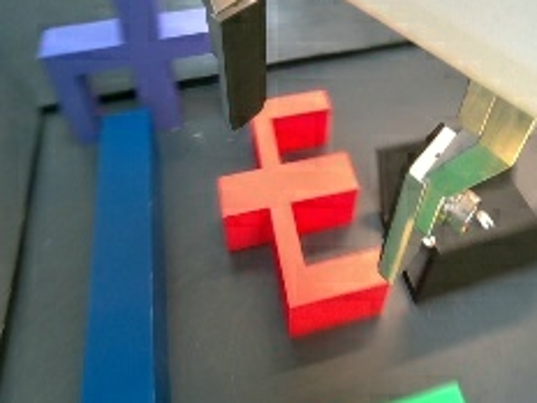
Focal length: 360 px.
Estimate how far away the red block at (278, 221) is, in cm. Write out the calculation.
Actual size ≈ 9.7 cm
Opposite edges: (227, 238), (355, 197)
Size in pixels = √((355 − 227)² + (238 − 197)²) = 134 px
Depth = focal length × actual size / size in pixels = 360 × 9.7 / 134 = 26.1 cm
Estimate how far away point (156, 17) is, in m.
0.276
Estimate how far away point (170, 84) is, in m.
0.312
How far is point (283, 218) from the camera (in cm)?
25.0
